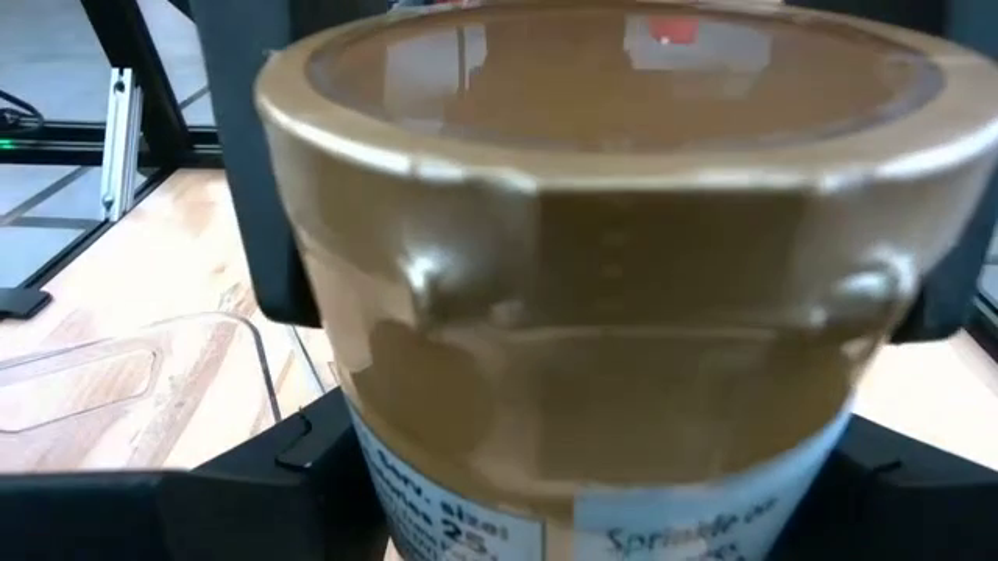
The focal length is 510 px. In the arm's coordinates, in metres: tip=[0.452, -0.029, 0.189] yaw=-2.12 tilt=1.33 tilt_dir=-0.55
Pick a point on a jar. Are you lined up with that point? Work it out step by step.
Jar: at (608, 234)
Where the gripper would land if lowered straight down: below the image
Gap right in the image ≈ -0.003 m
Gap up in the image ≈ -0.045 m, after correcting for the viewing angle (in raw pixels, the point is above the landing spot)
Image right, in the arm's axes = (cos(yaw), sin(yaw)) = (cos(-2.12), sin(-2.12)) = (-0.522, -0.853)
Image up, in the arm's axes = (-sin(yaw), cos(yaw)) = (0.853, -0.522)
Move = gap right * image right + gap up * image up = -0.003 * (-0.522, -0.853) + (-0.045) * (0.853, -0.522) = (-0.037, 0.026) m
Target = tip + move = (0.452, -0.029) + (-0.037, 0.026) = (0.415, -0.003) m
Length of the move = sqrt((-0.037)^2 + 0.026^2) = 0.045 m
Lined up (within 0.02 m)? 0.045 >= 0.02, so no
